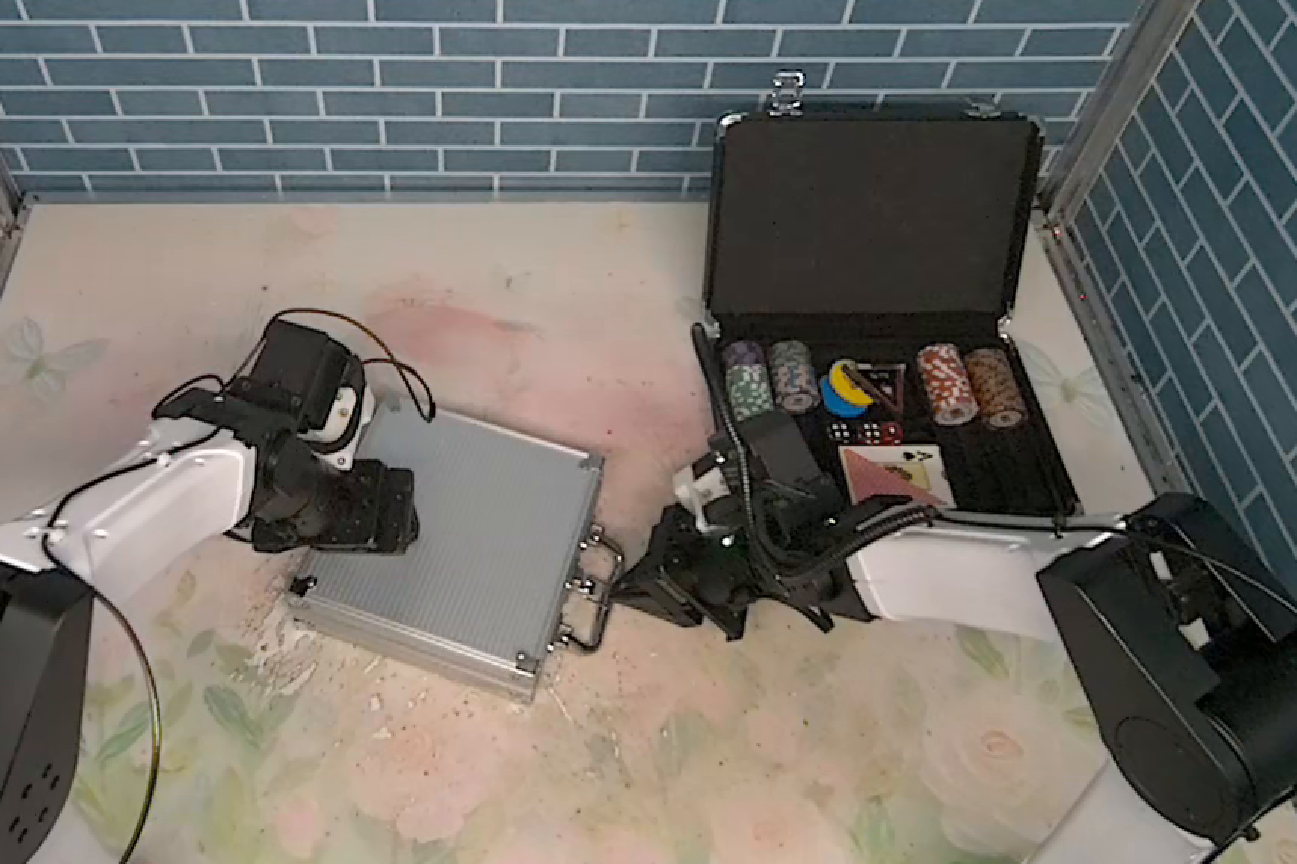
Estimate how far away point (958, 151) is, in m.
1.024
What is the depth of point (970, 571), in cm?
59.6
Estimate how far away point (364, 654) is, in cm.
90.5
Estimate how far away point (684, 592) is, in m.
0.835
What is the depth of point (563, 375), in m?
1.086
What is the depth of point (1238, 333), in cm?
98.6
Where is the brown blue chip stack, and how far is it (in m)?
(1000, 399), 1.022 m
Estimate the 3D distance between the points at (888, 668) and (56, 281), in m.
0.882
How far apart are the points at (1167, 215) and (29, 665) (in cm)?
108.8
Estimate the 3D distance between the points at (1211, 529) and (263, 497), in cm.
50.1
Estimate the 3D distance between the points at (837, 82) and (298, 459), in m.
0.730
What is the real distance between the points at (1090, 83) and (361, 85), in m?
0.764
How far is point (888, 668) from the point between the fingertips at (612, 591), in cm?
23.1
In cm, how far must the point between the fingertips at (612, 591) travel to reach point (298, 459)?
33.8
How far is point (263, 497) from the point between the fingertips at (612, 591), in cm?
36.6
